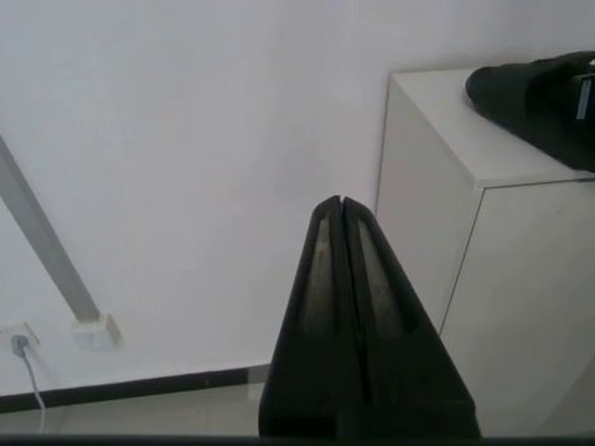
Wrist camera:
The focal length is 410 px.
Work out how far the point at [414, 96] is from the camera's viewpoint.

About 0.446 metres

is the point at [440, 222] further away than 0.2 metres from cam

Yep

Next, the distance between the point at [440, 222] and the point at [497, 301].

About 0.099 metres

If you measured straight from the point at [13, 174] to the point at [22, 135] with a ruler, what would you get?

About 0.056 metres

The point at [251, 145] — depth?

About 0.562 metres

